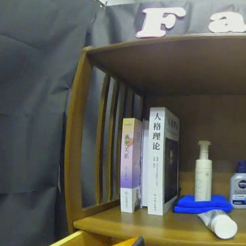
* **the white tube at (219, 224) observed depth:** 27.9 centimeters.
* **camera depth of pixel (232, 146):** 58.2 centimeters.
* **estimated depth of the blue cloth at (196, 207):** 44.4 centimeters.
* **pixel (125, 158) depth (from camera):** 49.7 centimeters.
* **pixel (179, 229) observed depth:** 34.3 centimeters.
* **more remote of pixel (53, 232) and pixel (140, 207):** Pixel (53, 232).
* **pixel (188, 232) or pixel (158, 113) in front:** Pixel (188, 232).
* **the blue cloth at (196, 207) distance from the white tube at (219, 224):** 17.2 centimeters.
